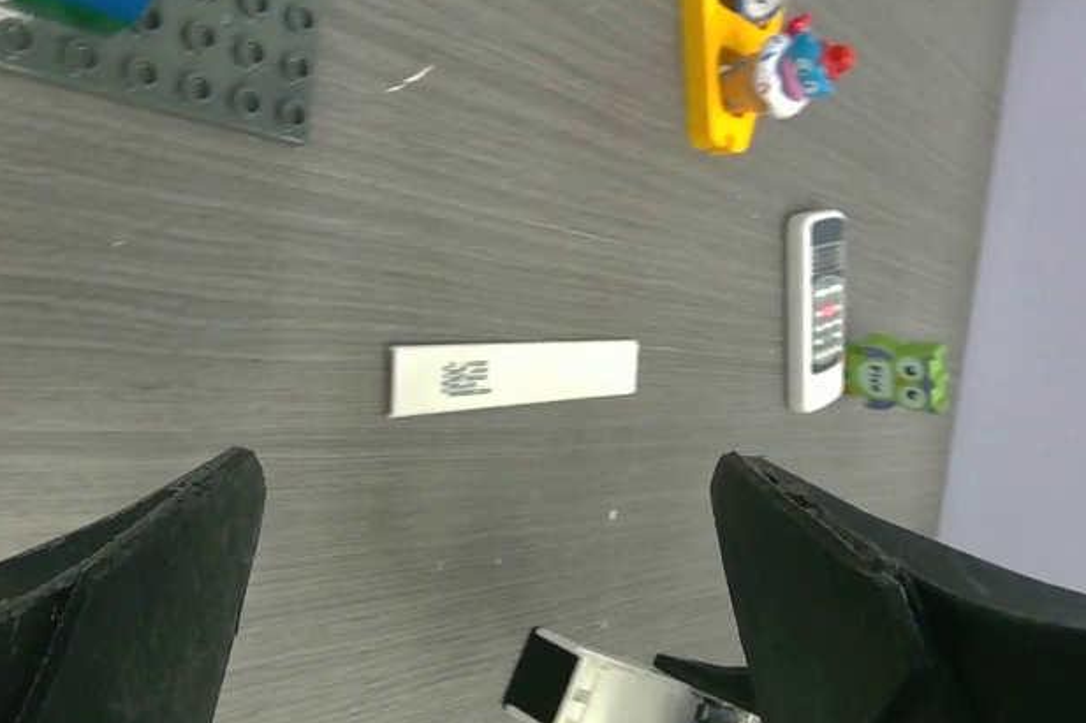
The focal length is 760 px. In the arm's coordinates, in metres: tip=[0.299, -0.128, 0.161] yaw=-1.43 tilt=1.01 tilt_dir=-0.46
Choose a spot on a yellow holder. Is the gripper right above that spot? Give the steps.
Yellow holder: at (720, 37)
Spot straight below the gripper: (211, 397)
Error right in the picture: about 0.264 m
Error up in the picture: about 0.171 m
Picture right, in the arm's axes = (cos(yaw), sin(yaw)) = (cos(-1.43), sin(-1.43)) = (0.140, -0.990)
Picture up, in the arm's axes = (-sin(yaw), cos(yaw)) = (0.990, 0.140)
Move = error right * picture right + error up * picture up = 0.264 * (0.140, -0.990) + 0.171 * (0.990, 0.140) = (0.206, -0.237) m
New position = tip + move = (0.299, -0.128) + (0.206, -0.237) = (0.505, -0.365) m
Distance to move = sqrt(0.206^2 + (-0.237)^2) = 0.314 m
Lined up (within 0.02 m)? 0.314 >= 0.02, so no
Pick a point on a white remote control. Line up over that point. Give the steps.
White remote control: at (819, 227)
Spot straight below the gripper: (211, 397)
Error right in the picture: about 0.386 m
Error up in the picture: about 0.080 m
Picture right, in the arm's axes = (cos(yaw), sin(yaw)) = (cos(-1.43), sin(-1.43)) = (0.140, -0.990)
Picture up, in the arm's axes = (-sin(yaw), cos(yaw)) = (0.990, 0.140)
Move = error right * picture right + error up * picture up = 0.386 * (0.140, -0.990) + 0.080 * (0.990, 0.140) = (0.133, -0.371) m
New position = tip + move = (0.299, -0.128) + (0.133, -0.371) = (0.432, -0.499) m
Distance to move = sqrt(0.133^2 + (-0.371)^2) = 0.394 m
Already lined up (within 0.02 m)? 0.394 >= 0.02, so no
